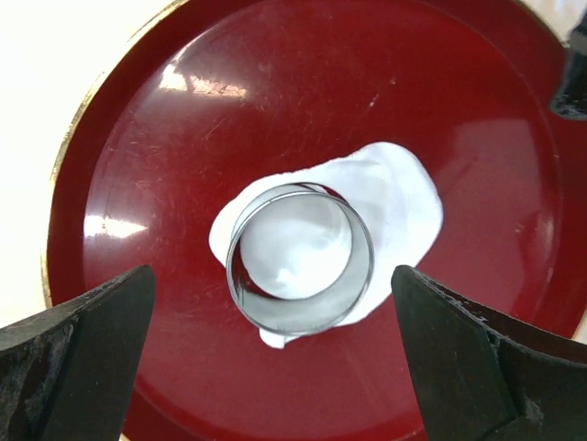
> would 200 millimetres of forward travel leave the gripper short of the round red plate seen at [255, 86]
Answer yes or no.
no
